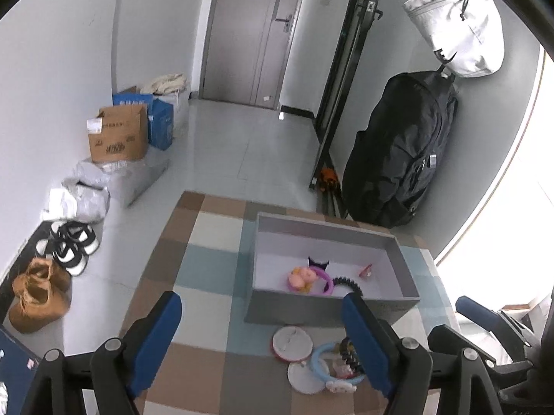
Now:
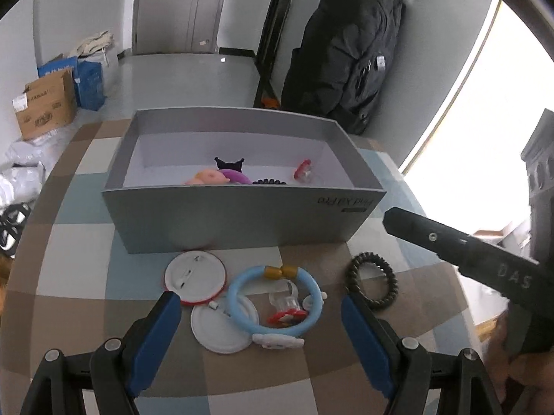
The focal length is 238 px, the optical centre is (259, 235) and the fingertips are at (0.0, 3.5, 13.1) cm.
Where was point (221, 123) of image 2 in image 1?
[315, 233]
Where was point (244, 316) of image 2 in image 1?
[322, 371]
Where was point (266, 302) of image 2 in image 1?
[334, 364]
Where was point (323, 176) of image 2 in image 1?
[380, 276]
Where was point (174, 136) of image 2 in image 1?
[281, 236]
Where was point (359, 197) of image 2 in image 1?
[403, 303]
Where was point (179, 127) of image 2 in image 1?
[286, 230]
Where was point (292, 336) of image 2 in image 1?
[350, 384]
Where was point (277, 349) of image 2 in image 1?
[339, 393]
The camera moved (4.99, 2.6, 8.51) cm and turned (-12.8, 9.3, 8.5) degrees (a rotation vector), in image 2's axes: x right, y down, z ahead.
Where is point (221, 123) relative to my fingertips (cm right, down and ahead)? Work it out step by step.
Match in image 1: (315, 233)
Lens distortion: too large to triangulate
Estimated depth ≈ 18.5 cm
Right of the camera ≈ -3.3 cm
Down from the camera ≈ -9.6 cm
From the fingertips = (right, down, depth) - fingertips = (-3.3, -9.6, 18.5) - (0.0, 3.5, 13.1) = (-3.3, -13.1, 5.4) cm
Between the fingers? no
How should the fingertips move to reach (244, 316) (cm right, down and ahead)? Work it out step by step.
Match in image 1: (322, 371)
Lens distortion: too large to triangulate
Estimated depth ≈ 13.1 cm
Right of the camera ≈ -0.9 cm
Down from the camera ≈ 4.7 cm
From the fingertips = (right, down, depth) - fingertips = (-0.9, 4.7, 13.1) - (0.0, 3.5, 13.1) = (-0.9, 1.2, 0.0) cm
Between the fingers? maybe
